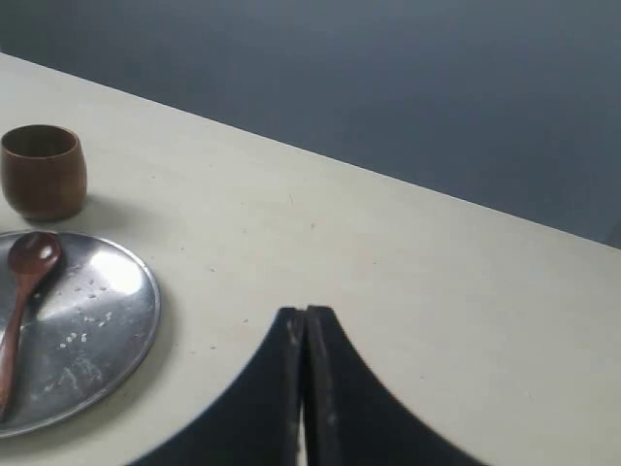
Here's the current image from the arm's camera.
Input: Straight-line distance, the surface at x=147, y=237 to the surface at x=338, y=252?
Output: 0.200 m.
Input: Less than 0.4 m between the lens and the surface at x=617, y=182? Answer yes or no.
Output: No.
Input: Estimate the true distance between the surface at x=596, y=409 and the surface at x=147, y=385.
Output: 0.386 m.
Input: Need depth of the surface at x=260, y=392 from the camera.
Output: 0.078 m.
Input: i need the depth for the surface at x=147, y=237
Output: 0.481 m.
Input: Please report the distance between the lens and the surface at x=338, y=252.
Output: 0.526 m.
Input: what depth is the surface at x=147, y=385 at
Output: 0.350 m.
